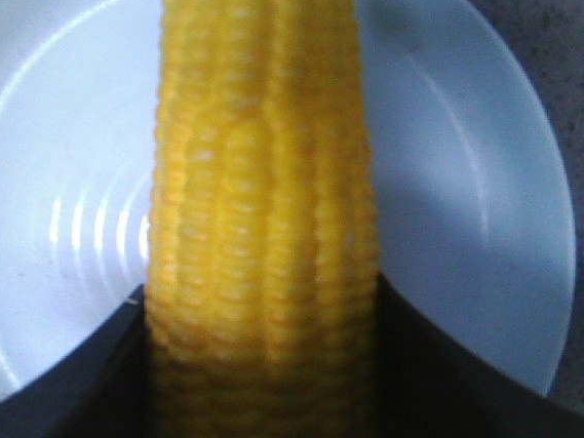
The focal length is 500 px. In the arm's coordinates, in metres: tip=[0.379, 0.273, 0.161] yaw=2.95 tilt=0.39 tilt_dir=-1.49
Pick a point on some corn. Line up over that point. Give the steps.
Corn: pixel (263, 266)
Where the gripper would land: (265, 318)
Offset right in the image ≈ 0.003 m
Offset up in the image ≈ 0.016 m
Image right, in the arm's axes = (cos(yaw), sin(yaw)) = (cos(2.95), sin(2.95)) = (-0.982, 0.190)
Image up, in the arm's axes = (-sin(yaw), cos(yaw)) = (-0.190, -0.982)
Move = offset right · image right + offset up · image up = 0.003 · (-0.982, 0.190) + 0.016 · (-0.190, -0.982) = (-0.006, -0.015) m
Goal = tip + move = (0.379, 0.273) + (-0.006, -0.015) = (0.373, 0.258) m
Length of the move = √((-0.006)² + (-0.015)²) = 0.016 m
Lined up before the move (within 0.02 m)? 0.016 < 0.02, so yes
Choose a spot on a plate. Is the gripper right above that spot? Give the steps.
Plate: pixel (42, 68)
Where the gripper would land: (265, 318)
Offset right in the image ≈ -0.066 m
Offset up in the image ≈ 0.067 m
Image right, in the arm's axes = (cos(yaw), sin(yaw)) = (cos(2.95), sin(2.95)) = (-0.982, 0.190)
Image up, in the arm's axes = (-sin(yaw), cos(yaw)) = (-0.190, -0.982)
Move = offset right · image right + offset up · image up = -0.066 · (-0.982, 0.190) + 0.067 · (-0.190, -0.982) = (0.052, -0.078) m
Goal = tip + move = (0.379, 0.273) + (0.052, -0.078) = (0.431, 0.195) m
Length of the move = √(0.052² + (-0.078)²) = 0.094 m
Lined up (within 0.02 m)? 0.094 ≥ 0.02, so no
